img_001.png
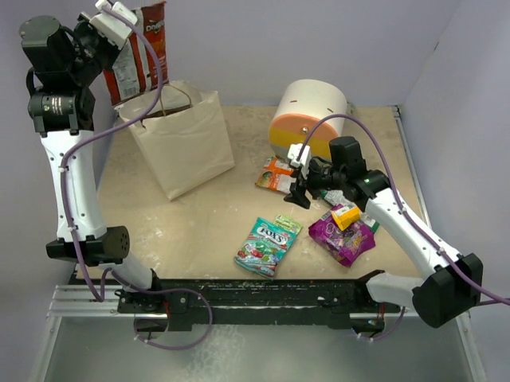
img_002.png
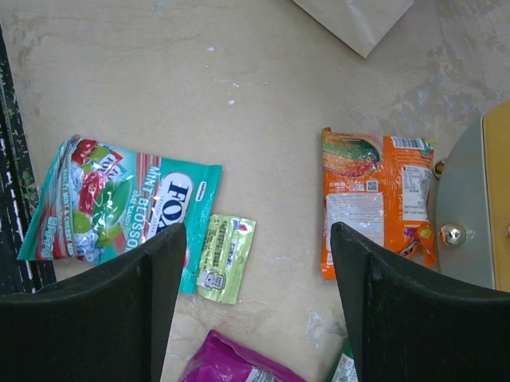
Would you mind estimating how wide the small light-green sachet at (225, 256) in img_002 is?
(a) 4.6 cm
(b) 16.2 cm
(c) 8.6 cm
(a) 4.6 cm
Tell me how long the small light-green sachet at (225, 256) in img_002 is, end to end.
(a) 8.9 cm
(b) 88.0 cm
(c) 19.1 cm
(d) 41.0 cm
(a) 8.9 cm
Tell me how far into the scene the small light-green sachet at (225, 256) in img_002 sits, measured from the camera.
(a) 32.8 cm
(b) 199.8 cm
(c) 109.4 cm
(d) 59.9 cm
(a) 32.8 cm
